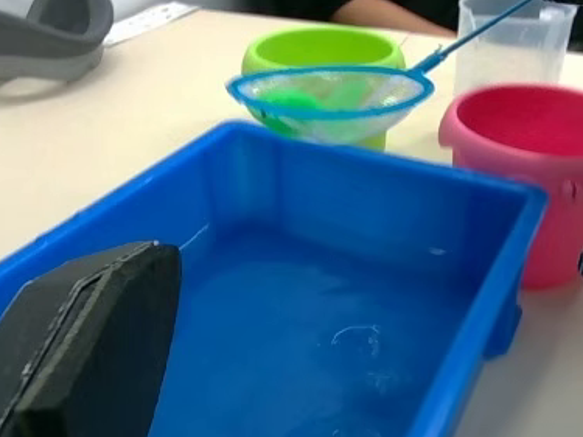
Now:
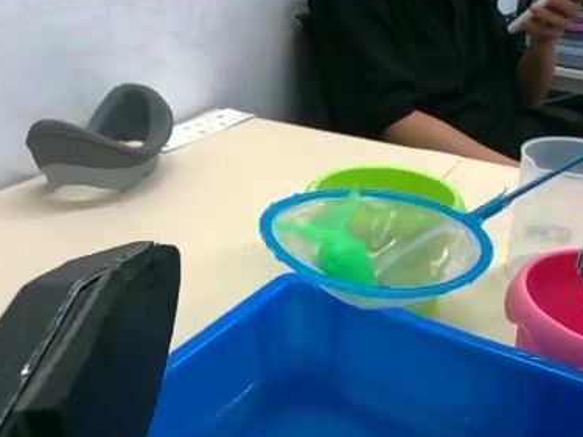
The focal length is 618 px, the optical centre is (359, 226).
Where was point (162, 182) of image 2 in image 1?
[109, 74]
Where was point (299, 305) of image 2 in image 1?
[243, 149]
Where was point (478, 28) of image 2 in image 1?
out of view
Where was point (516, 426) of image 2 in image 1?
[450, 239]
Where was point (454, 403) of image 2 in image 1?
[393, 226]
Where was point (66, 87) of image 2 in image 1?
out of view
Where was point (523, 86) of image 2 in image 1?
out of view
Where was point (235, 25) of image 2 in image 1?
out of view
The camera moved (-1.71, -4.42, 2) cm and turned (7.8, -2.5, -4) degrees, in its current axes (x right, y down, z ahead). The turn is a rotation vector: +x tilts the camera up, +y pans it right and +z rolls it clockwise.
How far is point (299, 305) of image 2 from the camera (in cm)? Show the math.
Match in image 1: (243, 149)
Lens distortion: small
Corrected for the turn = (243, 149) rotated by (-7.8, 2.5, 4) degrees = (274, 227)
Shift in y = 227 - 305 = -78 px
Pixels from centre = 227 - 226 = 1 px
Depth = (focal length * move down - pixels from centre * move ahead) / shift = (618 * (-4.42) - 1 * 2) / (-78) = (-2731.56 - 2) / (-78) = -2733.56 / (-78) = 35.0 cm
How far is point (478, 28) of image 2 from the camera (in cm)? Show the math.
Match in image 1: out of view, so can't triangulate
Depth: about 121.7 cm
